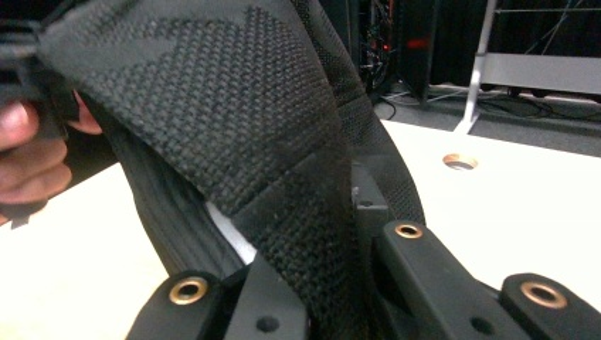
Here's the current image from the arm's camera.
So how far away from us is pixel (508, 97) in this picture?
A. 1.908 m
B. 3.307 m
A
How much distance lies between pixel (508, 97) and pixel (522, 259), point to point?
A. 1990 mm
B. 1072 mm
A
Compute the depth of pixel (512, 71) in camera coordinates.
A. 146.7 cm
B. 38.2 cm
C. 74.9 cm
A
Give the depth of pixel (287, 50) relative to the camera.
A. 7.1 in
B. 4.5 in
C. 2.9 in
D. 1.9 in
C
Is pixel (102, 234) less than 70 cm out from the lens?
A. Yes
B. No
A
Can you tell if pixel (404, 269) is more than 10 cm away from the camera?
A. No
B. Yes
A
